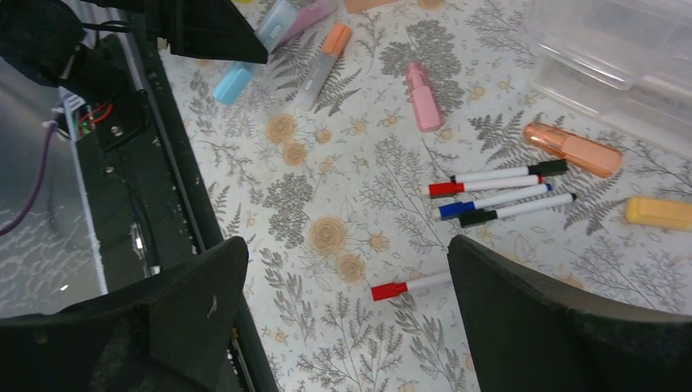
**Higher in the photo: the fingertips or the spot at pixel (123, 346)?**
the fingertips

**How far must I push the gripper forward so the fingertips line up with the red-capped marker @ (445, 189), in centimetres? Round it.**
14

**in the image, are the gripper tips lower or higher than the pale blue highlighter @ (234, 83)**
lower

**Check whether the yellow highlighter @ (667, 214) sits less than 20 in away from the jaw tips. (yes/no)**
yes

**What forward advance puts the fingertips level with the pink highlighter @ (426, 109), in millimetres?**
228

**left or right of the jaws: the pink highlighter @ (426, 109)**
right

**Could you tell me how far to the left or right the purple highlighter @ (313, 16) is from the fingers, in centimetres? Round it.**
left by 5

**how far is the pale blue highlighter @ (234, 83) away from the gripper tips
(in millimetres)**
266

